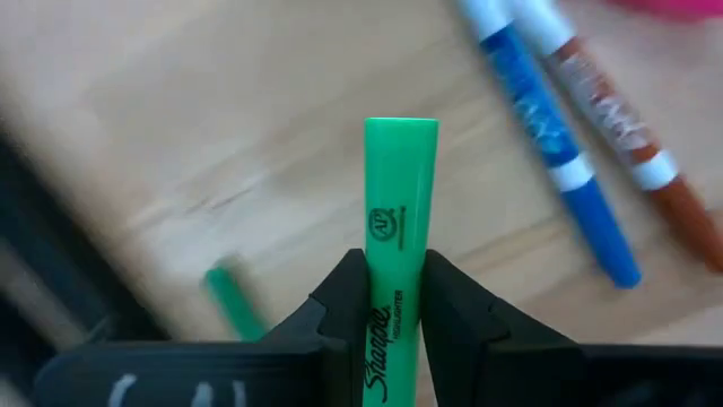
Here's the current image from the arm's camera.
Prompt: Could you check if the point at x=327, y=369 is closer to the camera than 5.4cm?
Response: Yes.

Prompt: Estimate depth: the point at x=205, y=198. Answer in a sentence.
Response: It's roughly 13.9cm from the lens.

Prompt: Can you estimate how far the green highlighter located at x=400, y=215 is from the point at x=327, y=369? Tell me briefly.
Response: Somewhere around 5.0cm.

